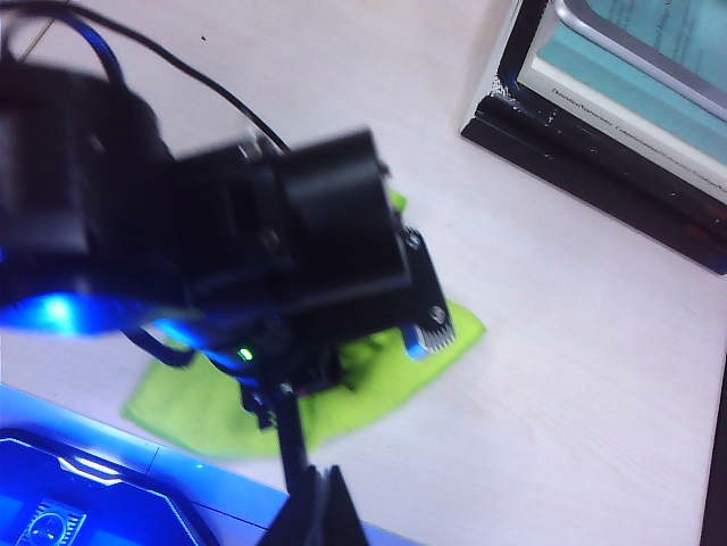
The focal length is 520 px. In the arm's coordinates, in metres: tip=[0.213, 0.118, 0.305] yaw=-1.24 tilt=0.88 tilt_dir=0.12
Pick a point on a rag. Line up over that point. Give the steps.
Rag: pixel (194, 411)
Spot straight below the gripper: (257, 442)
Gap right in the image ≈ -0.043 m
Gap up in the image ≈ 0.019 m
Image right, in the arm's axes = (cos(yaw), sin(yaw)) = (cos(-1.24), sin(-1.24)) = (0.325, -0.946)
Image up, in the arm's axes = (-sin(yaw), cos(yaw)) = (0.946, 0.325)
Move = gap right · image right + gap up · image up = -0.043 · (0.325, -0.946) + 0.019 · (0.946, 0.325) = (0.004, 0.047) m
Goal = tip + move = (0.213, 0.118) + (0.004, 0.047) = (0.217, 0.165) m
Distance to move = √(0.004² + 0.047²) = 0.047 m
Lined up to begin with (within 0.02 m)? 0.047 ≥ 0.02, so no
